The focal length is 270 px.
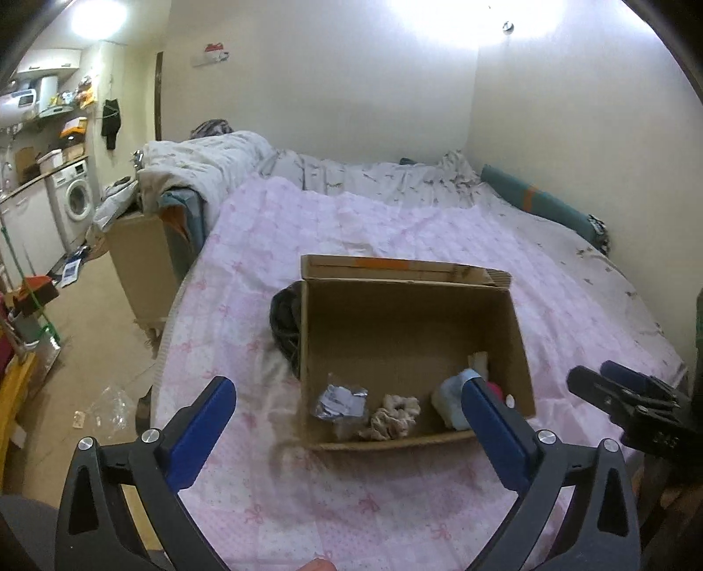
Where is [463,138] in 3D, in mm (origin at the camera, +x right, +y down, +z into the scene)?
(817, -1143, 1554)

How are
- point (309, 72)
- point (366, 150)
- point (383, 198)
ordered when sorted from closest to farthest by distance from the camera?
point (383, 198)
point (309, 72)
point (366, 150)

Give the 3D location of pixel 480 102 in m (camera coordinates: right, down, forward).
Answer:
(0.895, -1.333, 1.321)

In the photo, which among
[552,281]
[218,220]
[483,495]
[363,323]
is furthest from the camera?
[552,281]

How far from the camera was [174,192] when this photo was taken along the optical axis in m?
0.431

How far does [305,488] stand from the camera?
24.4cm

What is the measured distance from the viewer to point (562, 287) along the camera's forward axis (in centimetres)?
64.5

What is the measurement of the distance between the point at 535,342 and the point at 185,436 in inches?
22.22

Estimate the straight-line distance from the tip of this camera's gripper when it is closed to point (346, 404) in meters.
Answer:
0.213

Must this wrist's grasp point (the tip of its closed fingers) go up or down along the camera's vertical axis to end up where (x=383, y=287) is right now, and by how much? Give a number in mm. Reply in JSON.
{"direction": "up", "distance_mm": 48}

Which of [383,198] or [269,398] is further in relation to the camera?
[383,198]

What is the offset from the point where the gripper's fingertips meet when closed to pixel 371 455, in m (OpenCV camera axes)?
(0.028, 0.153, 0.154)

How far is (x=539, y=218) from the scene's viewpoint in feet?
3.368

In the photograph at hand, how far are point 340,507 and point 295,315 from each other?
10.90 inches

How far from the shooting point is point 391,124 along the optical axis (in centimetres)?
145.5

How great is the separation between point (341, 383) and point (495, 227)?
910 mm

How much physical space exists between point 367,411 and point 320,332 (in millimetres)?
129

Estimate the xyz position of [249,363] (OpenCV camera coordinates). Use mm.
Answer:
(-148, 96, 378)

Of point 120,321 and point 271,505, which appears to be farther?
point 120,321

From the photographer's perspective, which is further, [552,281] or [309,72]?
[309,72]

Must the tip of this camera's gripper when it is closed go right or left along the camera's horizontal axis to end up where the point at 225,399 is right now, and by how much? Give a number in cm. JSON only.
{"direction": "left", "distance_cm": 5.0}

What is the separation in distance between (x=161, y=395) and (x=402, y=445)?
35.2 cm

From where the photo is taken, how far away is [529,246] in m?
0.856

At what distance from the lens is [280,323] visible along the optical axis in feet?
1.341

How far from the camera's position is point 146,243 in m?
0.655

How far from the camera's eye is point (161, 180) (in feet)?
1.418

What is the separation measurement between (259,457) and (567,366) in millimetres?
544
